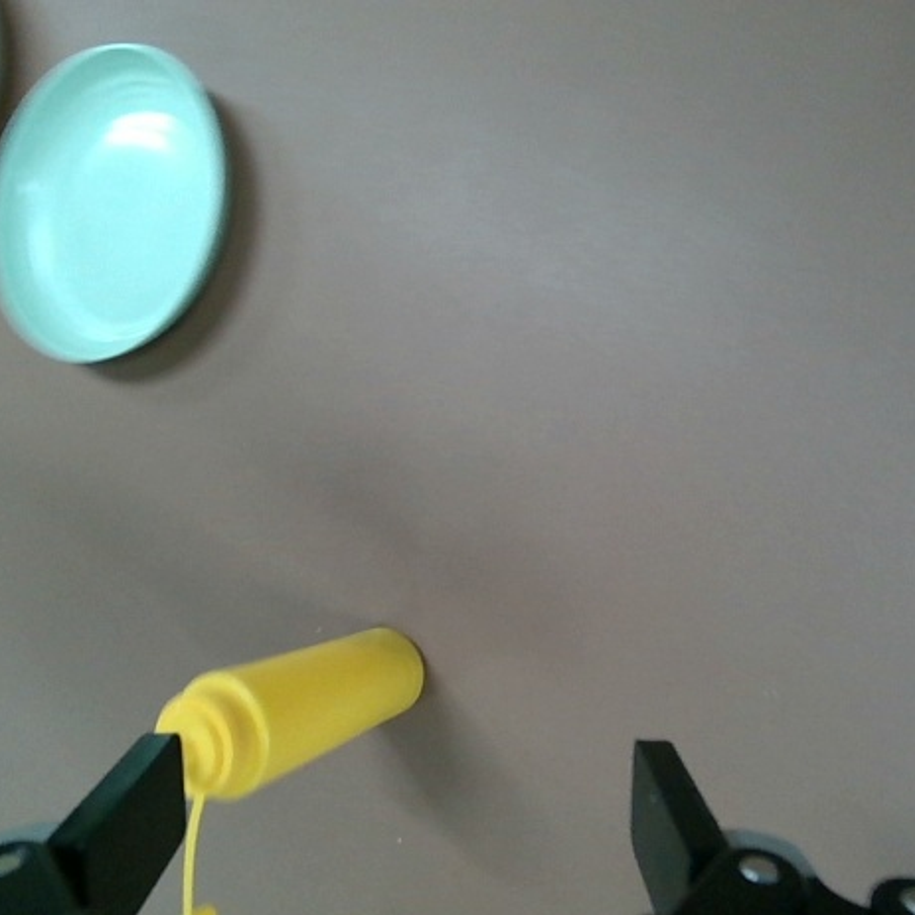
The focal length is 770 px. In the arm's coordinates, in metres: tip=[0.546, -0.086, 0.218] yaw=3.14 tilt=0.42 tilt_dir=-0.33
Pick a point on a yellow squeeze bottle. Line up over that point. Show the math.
Yellow squeeze bottle: pixel (251, 722)
Spot straight below the gripper: (618, 608)
Error right in the image ≈ -0.110 m
Error up in the image ≈ -0.028 m
Image right, in the arm's axes = (cos(yaw), sin(yaw)) = (cos(3.14), sin(3.14)) = (-1.000, 0.002)
Image up, in the arm's axes = (-sin(yaw), cos(yaw)) = (-0.002, -1.000)
Move = error right * image right + error up * image up = -0.110 * (-1.000, 0.002) + (-0.028) * (-0.002, -1.000) = (0.110, 0.028) m
New position = tip + move = (0.546, -0.086) + (0.110, 0.028) = (0.656, -0.058) m
Length of the move = sqrt(0.110^2 + 0.028^2) = 0.114 m
Lined up already (within 0.02 m)? 0.114 >= 0.02, so no
